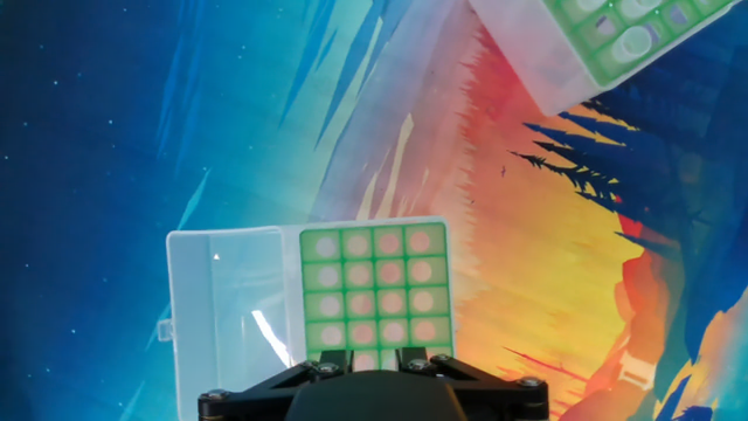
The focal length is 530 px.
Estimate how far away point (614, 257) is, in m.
0.423
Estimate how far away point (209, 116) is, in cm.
43.8
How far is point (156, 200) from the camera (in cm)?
44.2
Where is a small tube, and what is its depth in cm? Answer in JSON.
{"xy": [632, 46], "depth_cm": 27.4}
